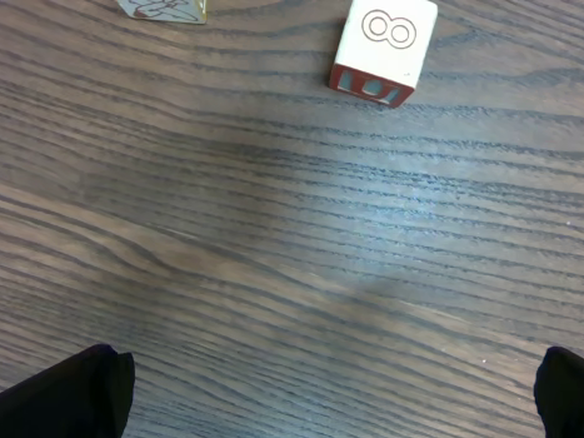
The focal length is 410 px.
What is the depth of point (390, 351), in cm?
17.5
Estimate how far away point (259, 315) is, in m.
0.172
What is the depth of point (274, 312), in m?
0.172
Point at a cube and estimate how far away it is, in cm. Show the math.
Location: (388, 29)
Opposite edges: (343, 34), (424, 58)
Size in the image = √((424 − 343)² + (58 − 34)²) = 84 px
Physical size ≈ 2.9 cm
Depth = focal length × physical size ÷ size in the image = 410 × 2.9 ÷ 84 = 14.2 cm
